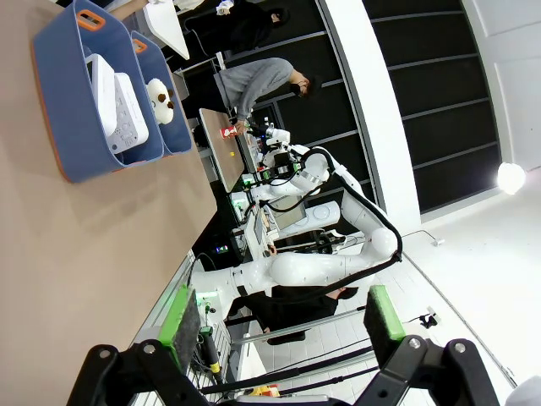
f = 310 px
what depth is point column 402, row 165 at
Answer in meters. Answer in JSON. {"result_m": 4.37}
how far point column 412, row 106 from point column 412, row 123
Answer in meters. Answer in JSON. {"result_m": 0.26}
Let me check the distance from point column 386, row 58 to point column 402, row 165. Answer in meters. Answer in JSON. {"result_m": 1.64}
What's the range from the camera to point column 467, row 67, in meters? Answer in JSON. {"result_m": 3.79}
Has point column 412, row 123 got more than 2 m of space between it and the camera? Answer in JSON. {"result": true}
